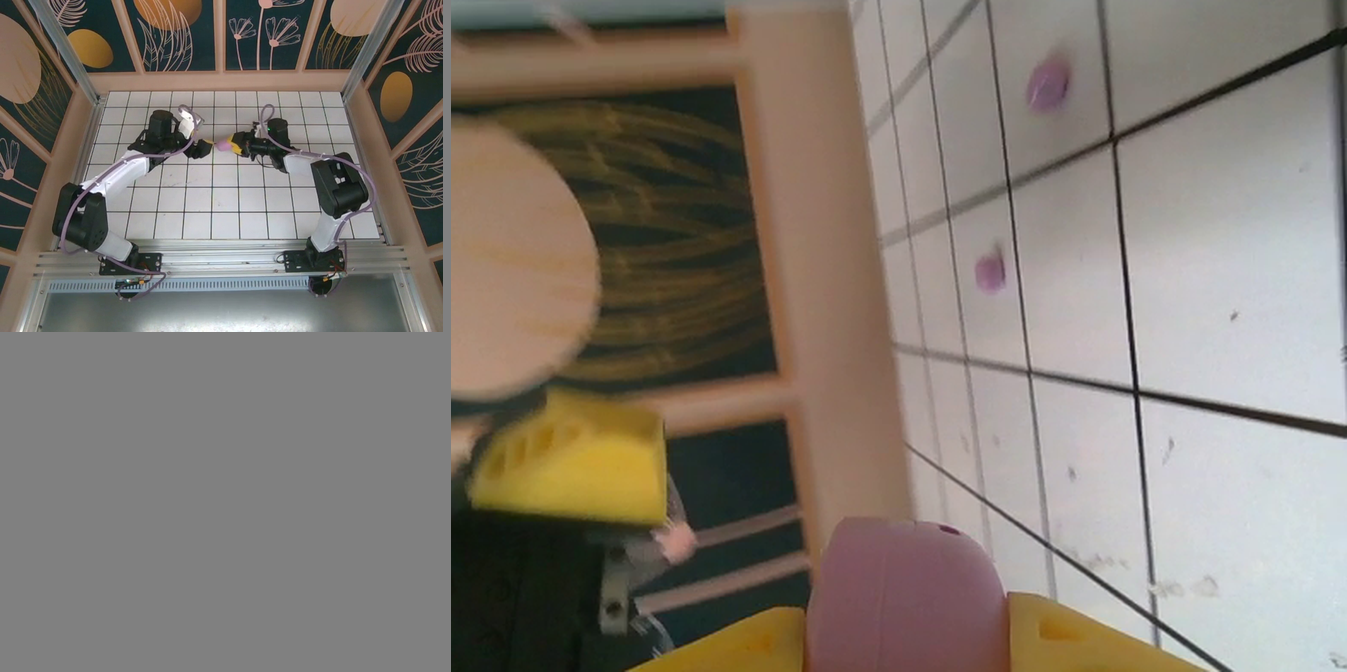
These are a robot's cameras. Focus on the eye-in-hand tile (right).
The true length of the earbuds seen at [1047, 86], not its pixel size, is 0.028 m.
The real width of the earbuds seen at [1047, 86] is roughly 0.019 m.
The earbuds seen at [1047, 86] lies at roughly 0.285 m from the camera.
